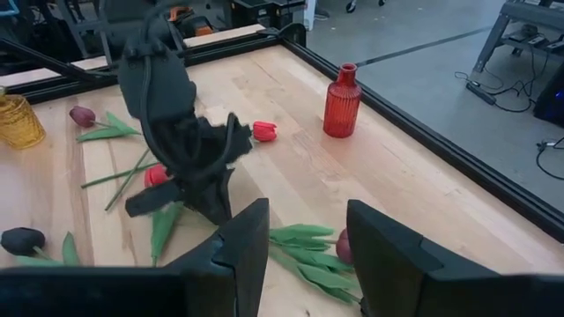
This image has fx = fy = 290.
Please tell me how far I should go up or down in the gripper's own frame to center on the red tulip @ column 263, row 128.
down by 7.0 centimeters
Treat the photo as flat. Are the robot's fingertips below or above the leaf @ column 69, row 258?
above
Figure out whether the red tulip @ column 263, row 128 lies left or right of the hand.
left
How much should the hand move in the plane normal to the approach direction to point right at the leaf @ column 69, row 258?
left by 27.9 centimeters, down by 18.4 centimeters
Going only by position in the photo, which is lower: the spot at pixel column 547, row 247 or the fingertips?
the spot at pixel column 547, row 247
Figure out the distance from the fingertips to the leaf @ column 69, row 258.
38.5 centimeters
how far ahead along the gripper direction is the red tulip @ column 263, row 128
40.2 centimeters
